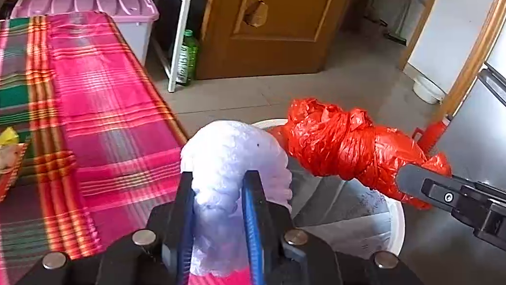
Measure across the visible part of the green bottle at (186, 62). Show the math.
Physical span ≈ 22.3 cm
Edges: (184, 85), (191, 31)
Span in pixels = √((191 − 184)² + (85 − 31)²) = 54 px
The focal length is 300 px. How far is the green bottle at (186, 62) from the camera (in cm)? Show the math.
Depth = focal length × physical span ÷ span in pixels = 300 × 22.3 ÷ 54 = 123.9 cm
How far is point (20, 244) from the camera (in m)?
0.148
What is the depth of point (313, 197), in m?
0.431
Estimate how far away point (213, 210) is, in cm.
9.9
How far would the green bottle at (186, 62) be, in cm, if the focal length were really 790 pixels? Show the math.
Depth = focal length × physical span ÷ span in pixels = 790 × 22.3 ÷ 54 = 326.2 cm
